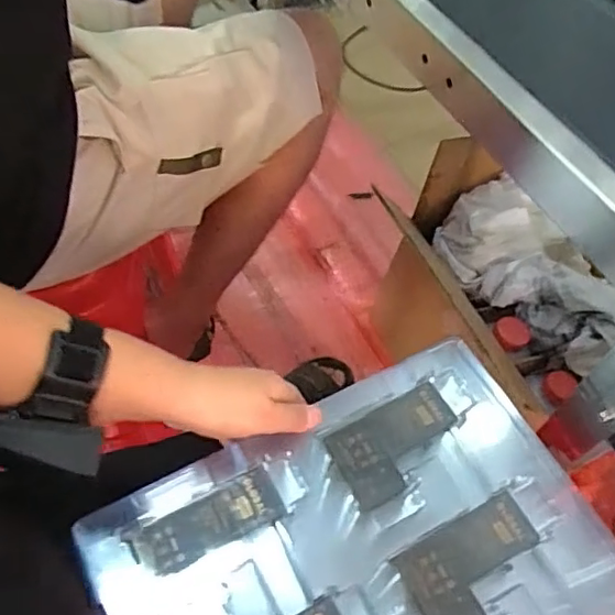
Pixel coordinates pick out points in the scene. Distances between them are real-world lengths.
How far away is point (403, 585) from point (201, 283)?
0.551 metres

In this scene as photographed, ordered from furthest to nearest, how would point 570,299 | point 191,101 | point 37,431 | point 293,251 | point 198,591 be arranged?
point 293,251 > point 570,299 > point 191,101 > point 198,591 > point 37,431

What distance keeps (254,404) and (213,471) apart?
0.225 feet

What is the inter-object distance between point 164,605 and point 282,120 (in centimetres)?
54.5

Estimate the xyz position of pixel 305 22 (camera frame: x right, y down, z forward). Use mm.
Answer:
(-3, -384, 856)

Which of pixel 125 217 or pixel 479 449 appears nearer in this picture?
pixel 479 449

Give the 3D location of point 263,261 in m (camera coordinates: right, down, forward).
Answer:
(-0.092, -0.097, 1.327)

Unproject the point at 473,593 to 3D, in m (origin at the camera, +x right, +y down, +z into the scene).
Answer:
(0.114, 0.196, 0.435)

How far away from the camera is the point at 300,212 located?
126.8cm

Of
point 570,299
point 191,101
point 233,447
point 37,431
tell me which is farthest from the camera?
point 570,299

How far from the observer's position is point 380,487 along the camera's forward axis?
18.56 inches

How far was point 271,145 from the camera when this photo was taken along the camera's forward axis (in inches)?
30.26

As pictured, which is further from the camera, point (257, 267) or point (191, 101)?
point (257, 267)

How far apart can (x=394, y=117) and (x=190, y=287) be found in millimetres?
874

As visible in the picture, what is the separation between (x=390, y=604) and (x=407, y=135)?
1.259m

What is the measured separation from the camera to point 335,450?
48.1 cm

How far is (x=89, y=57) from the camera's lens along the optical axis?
62.5 cm

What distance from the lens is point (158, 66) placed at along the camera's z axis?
63.5 cm

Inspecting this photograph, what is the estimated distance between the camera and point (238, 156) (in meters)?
0.728

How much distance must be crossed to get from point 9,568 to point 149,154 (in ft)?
1.301

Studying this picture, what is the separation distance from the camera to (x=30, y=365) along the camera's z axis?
369 mm

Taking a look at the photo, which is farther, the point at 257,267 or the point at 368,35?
the point at 368,35

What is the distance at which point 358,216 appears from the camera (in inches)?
53.62
